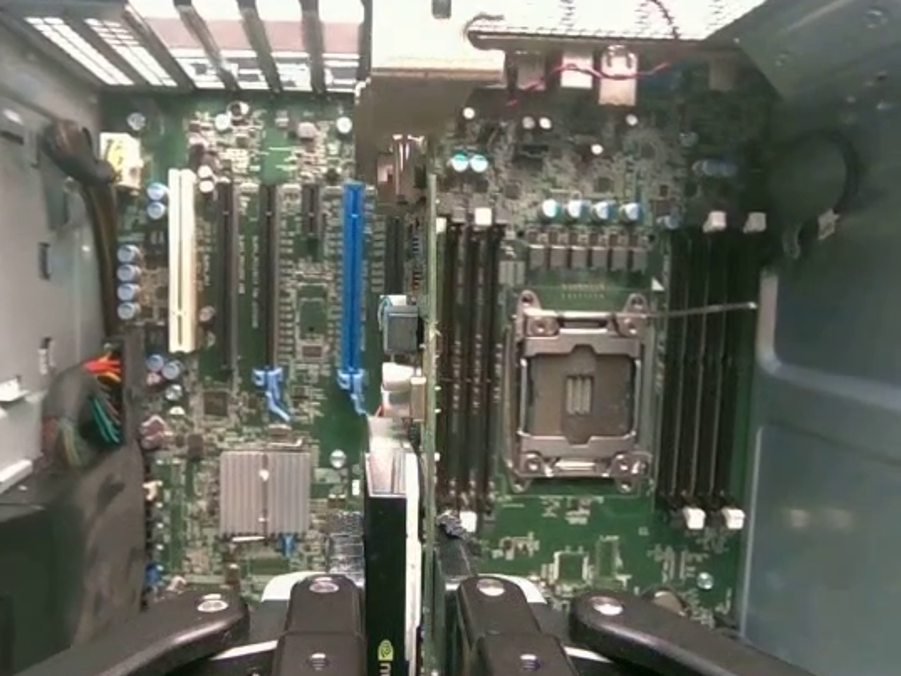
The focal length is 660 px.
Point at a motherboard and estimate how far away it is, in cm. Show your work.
Location: (591, 262)
Opposite edges: (121, 321), (751, 345)
Size in pixels = √((751 − 121)² + (345 − 321)²) = 630 px
Physical size ≈ 31.8 cm
Depth = focal length × physical size / size in pixels = 660 × 31.8 / 630 = 33.3 cm
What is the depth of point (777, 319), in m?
0.33
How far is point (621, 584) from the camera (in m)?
0.35
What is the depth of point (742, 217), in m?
0.32
